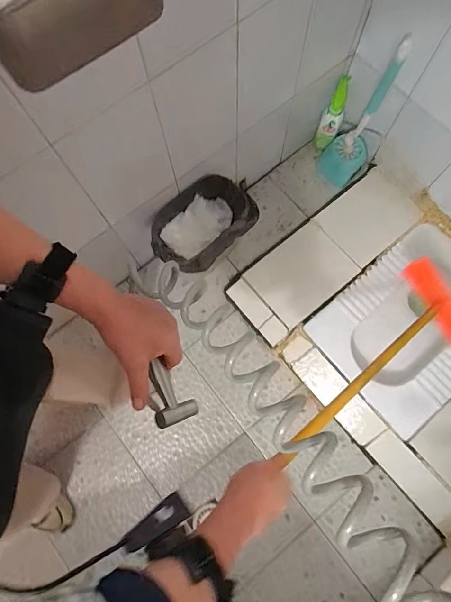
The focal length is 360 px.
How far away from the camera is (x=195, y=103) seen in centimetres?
74.3

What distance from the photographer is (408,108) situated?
39.20 inches

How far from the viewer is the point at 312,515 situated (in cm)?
102.4

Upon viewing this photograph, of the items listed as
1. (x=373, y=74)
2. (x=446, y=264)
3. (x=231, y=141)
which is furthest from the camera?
(x=446, y=264)

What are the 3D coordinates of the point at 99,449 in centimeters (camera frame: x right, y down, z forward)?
(-37.9, 44.5, 107.4)

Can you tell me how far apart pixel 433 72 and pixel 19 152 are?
0.981m

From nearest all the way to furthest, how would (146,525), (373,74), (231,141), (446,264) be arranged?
(146,525) → (231,141) → (373,74) → (446,264)

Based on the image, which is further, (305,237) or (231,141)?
(305,237)

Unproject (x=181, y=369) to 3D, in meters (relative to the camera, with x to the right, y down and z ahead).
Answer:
(-0.139, 0.215, 1.132)

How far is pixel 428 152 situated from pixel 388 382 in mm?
698

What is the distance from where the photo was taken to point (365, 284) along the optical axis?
1.131 meters

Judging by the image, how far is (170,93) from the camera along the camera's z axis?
684 mm

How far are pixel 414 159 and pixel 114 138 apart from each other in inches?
35.40

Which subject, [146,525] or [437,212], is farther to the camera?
[437,212]

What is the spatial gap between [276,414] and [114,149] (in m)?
0.837

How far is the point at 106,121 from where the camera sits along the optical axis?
25.10 inches

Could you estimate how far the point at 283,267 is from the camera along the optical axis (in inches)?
46.04

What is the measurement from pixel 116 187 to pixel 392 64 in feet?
2.307

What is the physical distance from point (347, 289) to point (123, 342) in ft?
2.924

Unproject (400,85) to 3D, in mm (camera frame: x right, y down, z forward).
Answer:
(470, -579, 962)

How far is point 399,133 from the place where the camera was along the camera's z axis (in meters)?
1.061

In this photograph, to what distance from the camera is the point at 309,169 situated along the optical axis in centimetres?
124.5

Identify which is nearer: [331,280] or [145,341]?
[145,341]
